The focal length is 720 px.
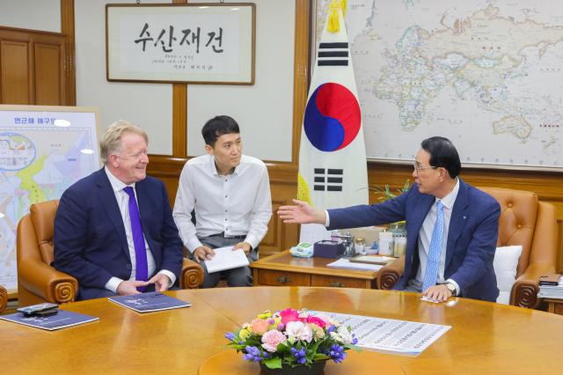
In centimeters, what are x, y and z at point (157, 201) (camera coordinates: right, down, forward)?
(-60, 7, 350)

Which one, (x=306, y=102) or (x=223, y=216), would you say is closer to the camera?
(x=223, y=216)

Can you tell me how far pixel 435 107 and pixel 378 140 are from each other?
47cm

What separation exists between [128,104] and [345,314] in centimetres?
388

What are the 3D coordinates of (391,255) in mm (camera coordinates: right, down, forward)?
(637, 393, 4168)

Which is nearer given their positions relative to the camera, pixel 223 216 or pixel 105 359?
pixel 105 359

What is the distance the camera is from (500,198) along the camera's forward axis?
416 cm

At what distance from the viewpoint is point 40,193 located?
427 cm

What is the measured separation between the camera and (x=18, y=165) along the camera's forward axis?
4199mm

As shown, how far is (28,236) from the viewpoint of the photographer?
347 centimetres

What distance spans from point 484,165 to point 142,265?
2655 mm

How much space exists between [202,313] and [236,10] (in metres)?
3.58

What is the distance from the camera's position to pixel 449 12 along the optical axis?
4973 mm

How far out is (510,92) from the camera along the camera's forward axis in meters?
4.89

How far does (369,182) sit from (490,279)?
6.79ft

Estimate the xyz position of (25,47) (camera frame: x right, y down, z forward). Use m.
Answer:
(-1.95, -1.07, 5.52)

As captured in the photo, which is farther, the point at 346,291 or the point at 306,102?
the point at 306,102

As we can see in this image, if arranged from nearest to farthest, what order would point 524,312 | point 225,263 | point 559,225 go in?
1. point 524,312
2. point 225,263
3. point 559,225

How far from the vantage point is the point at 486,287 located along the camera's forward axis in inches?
130

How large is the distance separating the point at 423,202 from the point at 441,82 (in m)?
1.88

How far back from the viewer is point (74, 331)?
7.27 feet

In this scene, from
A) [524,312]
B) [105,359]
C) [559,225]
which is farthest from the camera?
[559,225]

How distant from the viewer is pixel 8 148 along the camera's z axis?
13.7 feet
